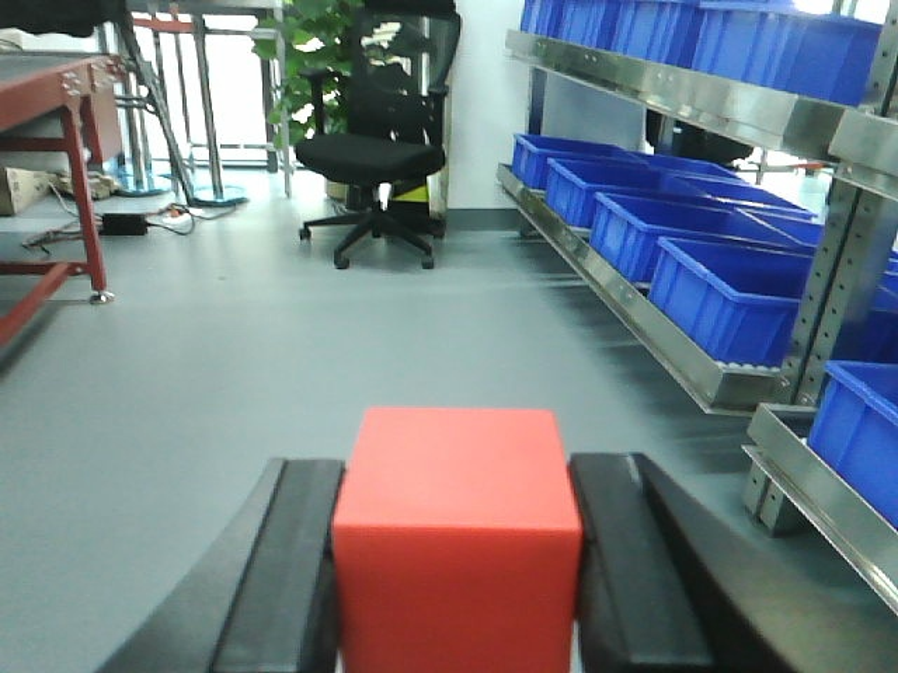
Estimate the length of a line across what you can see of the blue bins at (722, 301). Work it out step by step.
Actual size ≈ 34.3 cm
Endpoints: (651, 290), (796, 313)
Size in the image = √((796 − 651)² + (313 − 290)²) = 147 px
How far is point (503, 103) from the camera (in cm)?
308.7
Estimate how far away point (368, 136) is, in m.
3.112
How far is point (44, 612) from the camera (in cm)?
126.4
